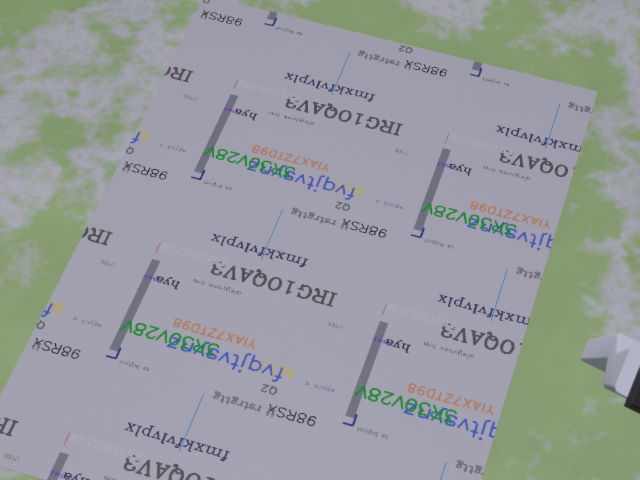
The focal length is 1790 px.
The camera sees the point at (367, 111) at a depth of 89.1 centimeters.
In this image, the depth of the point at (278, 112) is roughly 88.9 centimeters.
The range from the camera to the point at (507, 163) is 87.3 centimeters.
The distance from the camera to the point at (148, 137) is 87.7 centimeters.
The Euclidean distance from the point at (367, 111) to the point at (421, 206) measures 6.5 centimeters.
